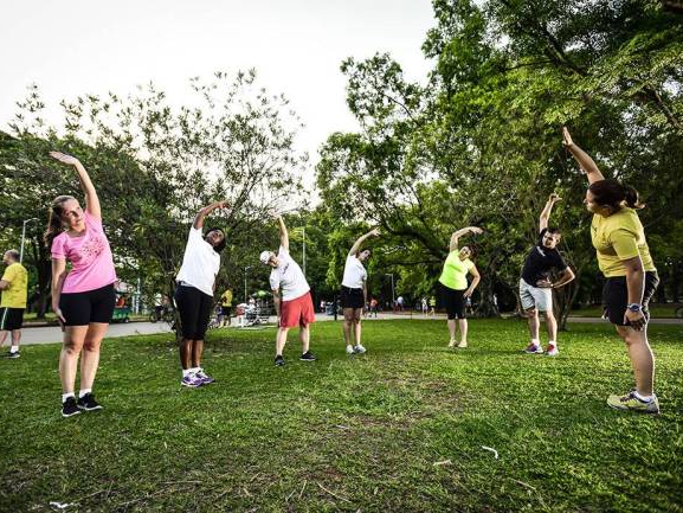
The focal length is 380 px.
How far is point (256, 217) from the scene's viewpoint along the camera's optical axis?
948 centimetres

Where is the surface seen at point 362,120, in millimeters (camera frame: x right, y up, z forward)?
(1194, 7750, 21486)

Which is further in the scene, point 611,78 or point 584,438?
point 611,78

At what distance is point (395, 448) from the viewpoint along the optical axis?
106 inches

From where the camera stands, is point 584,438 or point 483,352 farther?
point 483,352

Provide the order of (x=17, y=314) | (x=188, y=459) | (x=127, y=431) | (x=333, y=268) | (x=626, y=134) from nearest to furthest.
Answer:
(x=188, y=459)
(x=127, y=431)
(x=17, y=314)
(x=626, y=134)
(x=333, y=268)

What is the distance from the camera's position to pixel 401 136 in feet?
70.1

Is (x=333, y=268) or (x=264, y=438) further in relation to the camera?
(x=333, y=268)

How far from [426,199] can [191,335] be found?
50.1 feet

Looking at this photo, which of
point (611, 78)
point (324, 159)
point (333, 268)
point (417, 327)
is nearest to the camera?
point (611, 78)

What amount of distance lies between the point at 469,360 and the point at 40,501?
566 cm

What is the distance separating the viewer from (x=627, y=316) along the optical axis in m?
3.30

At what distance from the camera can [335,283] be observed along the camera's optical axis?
101 ft

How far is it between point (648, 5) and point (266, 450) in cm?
844

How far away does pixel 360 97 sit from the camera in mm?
21513

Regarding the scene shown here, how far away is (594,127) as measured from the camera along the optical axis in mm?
12134

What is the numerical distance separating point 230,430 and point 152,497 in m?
1.03

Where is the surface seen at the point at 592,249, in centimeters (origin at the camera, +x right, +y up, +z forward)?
(844, 24, 1292)

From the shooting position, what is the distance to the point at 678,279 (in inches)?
1515

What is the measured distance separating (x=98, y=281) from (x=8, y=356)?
21.3ft

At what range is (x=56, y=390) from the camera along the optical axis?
4661 millimetres

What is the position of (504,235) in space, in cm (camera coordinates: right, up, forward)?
(693, 91, 1620)

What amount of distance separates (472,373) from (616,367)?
2.09 meters
